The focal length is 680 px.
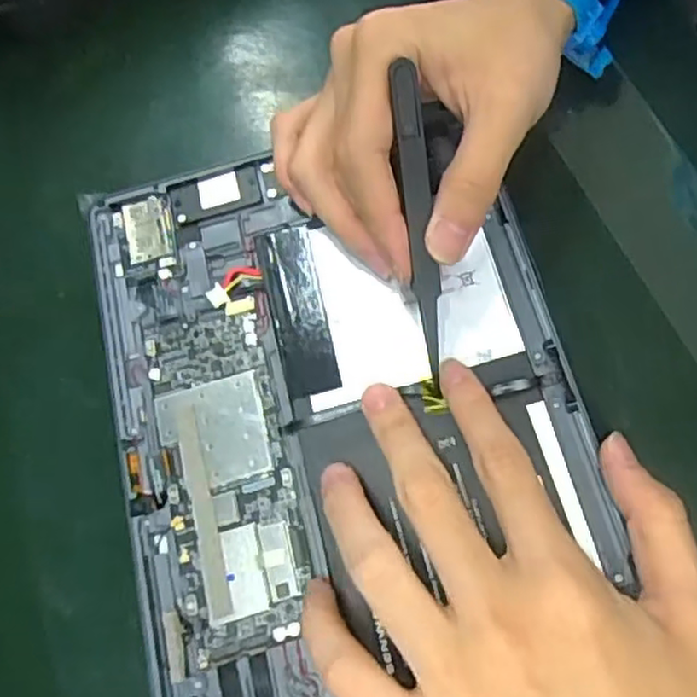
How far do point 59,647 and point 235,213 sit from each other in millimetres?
181

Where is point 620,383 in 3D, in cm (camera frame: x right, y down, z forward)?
(11.1, 1.3, 26.5)

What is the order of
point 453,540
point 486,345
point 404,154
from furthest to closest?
1. point 486,345
2. point 404,154
3. point 453,540

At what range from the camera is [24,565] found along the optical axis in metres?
0.300

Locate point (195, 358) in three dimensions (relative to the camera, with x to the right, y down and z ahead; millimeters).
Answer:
(-57, 2, 276)

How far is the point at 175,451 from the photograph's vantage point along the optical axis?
267 millimetres

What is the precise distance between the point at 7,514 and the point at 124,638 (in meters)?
0.071

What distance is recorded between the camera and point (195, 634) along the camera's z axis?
251 millimetres

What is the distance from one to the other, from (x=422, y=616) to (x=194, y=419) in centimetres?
11.9

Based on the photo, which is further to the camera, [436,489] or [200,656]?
[200,656]

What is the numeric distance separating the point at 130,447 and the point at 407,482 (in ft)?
0.367

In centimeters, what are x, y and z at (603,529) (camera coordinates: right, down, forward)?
(8.9, 6.1, 23.1)

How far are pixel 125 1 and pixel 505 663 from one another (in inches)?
13.81

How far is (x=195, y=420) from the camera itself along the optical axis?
0.268 metres

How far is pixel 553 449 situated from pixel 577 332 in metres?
0.056

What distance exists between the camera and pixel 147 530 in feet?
0.860

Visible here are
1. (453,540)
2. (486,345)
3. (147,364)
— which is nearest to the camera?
(453,540)

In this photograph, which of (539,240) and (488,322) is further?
(539,240)

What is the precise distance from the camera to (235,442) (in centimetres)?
26.4

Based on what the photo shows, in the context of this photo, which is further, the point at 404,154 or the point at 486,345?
the point at 486,345

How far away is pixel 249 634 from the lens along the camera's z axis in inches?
9.72

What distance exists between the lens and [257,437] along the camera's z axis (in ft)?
0.863

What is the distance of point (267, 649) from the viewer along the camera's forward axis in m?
0.245
